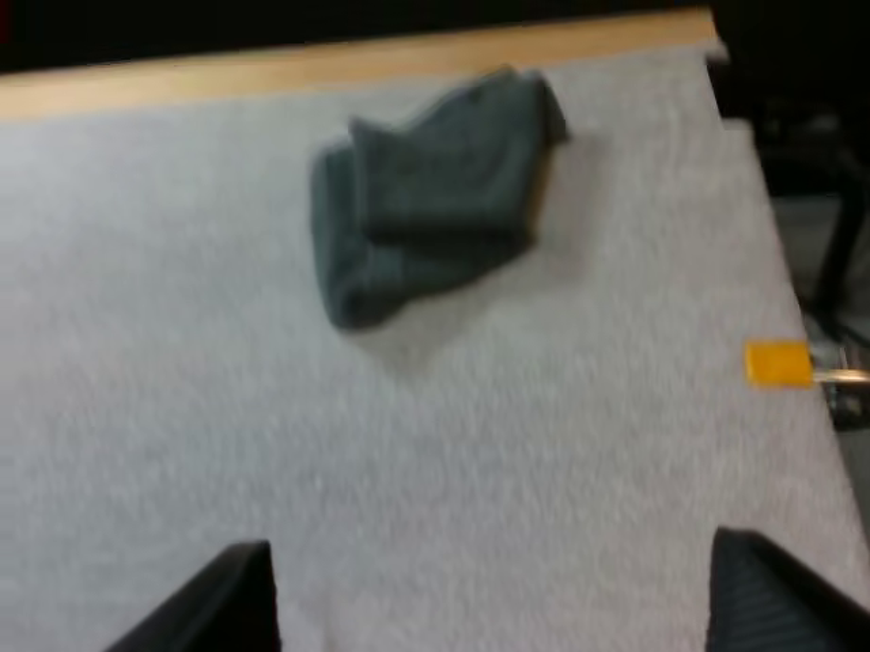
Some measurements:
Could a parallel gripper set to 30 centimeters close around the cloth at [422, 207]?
Yes

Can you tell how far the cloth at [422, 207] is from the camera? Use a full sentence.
As far as I can tell, the cloth at [422, 207] is 53.2 centimeters from the camera.

